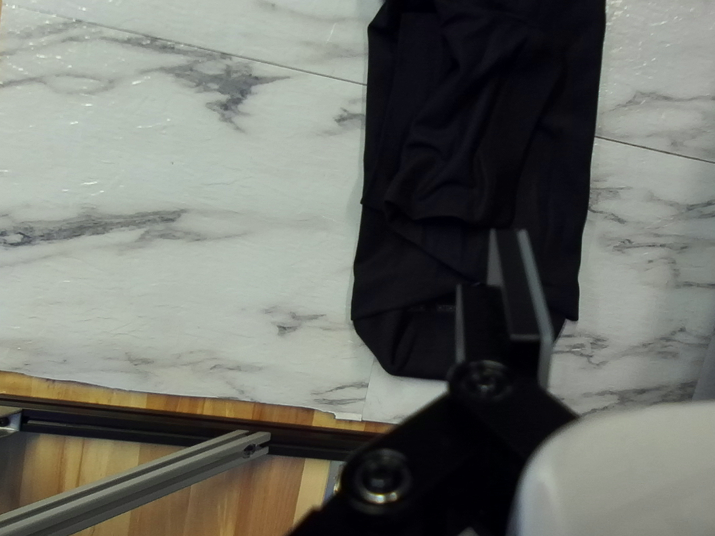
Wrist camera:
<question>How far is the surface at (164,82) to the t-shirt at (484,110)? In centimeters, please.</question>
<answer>I get 23.4 cm.</answer>
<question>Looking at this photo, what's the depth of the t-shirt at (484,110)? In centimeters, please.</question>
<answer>I'd say 49.1 cm.</answer>
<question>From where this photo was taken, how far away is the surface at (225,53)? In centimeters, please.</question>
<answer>51.5 cm from the camera.</answer>
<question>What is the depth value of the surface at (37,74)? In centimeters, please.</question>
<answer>50.8 cm.</answer>
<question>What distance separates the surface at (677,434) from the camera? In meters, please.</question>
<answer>Estimated at 0.074 m.</answer>
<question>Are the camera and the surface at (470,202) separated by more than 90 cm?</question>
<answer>No.</answer>
